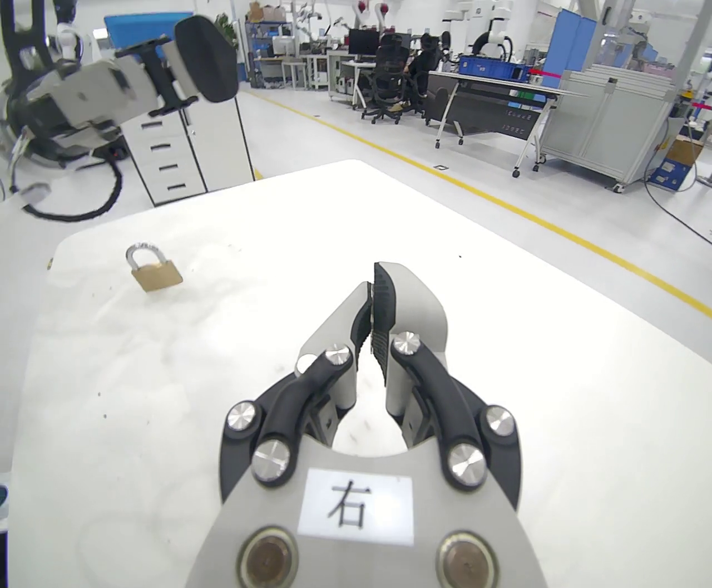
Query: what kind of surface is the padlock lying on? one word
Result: table
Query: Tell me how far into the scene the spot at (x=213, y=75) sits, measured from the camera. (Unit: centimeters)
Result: 20.7 centimetres.
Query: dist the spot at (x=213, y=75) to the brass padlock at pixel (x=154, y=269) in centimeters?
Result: 22.9 centimetres.
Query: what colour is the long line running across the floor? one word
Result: yellow
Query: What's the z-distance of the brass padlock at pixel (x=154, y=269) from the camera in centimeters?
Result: 31.6 centimetres.
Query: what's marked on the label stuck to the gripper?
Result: it has a black chinese character, 右, on a white background.
